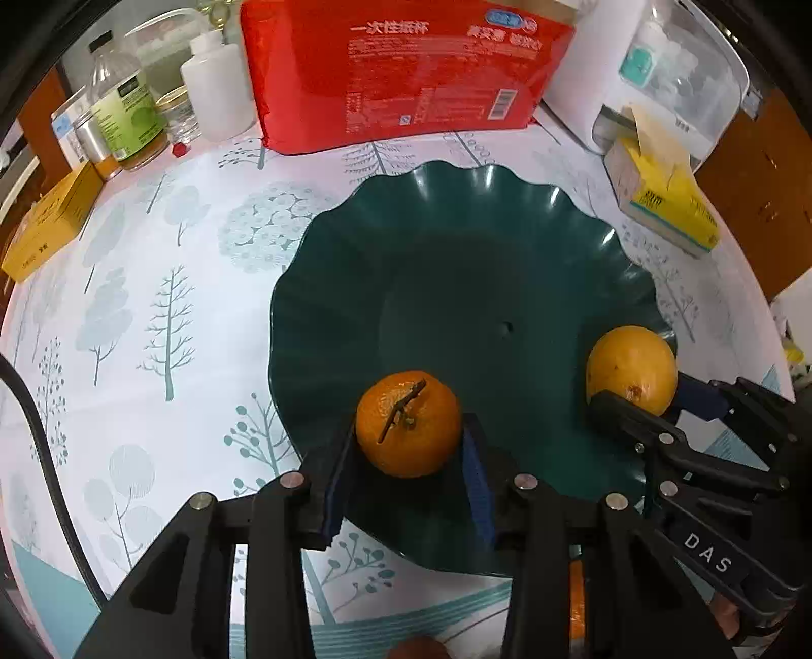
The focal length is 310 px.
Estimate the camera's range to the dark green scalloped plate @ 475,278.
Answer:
17.3 centimetres
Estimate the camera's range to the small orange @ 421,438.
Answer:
10.7 centimetres
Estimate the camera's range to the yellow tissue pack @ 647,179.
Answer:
19.1 centimetres
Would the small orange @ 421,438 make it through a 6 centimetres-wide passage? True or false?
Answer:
true
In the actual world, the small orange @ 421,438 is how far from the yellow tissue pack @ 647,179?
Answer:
29.7 centimetres
